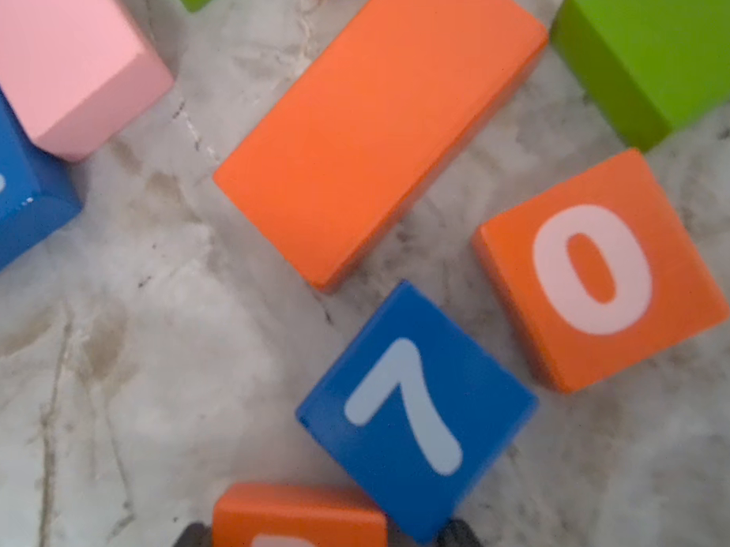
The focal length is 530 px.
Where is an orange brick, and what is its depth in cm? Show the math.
Position in the image: (608, 289)
Endpoints: (513, 318), (684, 230)
Apparent span = √((684 − 513)² + (318 − 230)²) = 192 px
Actual span ≈ 3.0 cm
Distance from the camera = focal length × actual span ÷ apparent span = 530 × 3.0 ÷ 192 = 8.3 cm
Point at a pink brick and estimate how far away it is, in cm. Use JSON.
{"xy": [77, 65], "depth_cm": 10.6}
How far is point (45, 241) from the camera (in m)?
0.118
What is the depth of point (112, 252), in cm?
11.5
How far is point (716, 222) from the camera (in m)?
0.098
